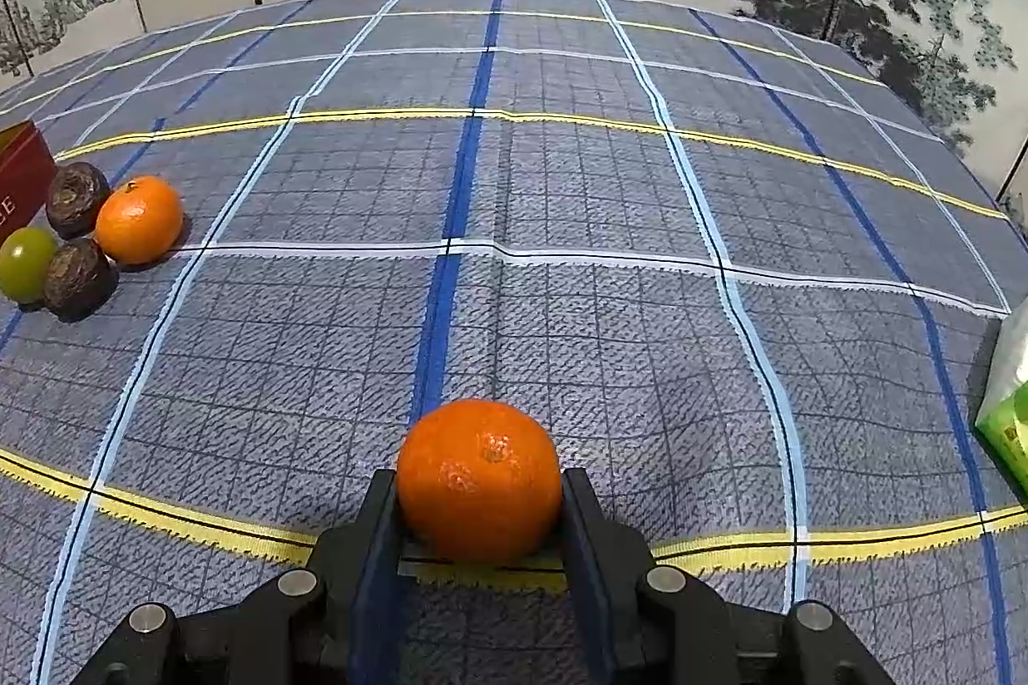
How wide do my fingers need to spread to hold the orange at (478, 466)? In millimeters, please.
approx. 35 millimeters
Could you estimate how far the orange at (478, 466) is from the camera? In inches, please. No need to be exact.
approx. 4 inches
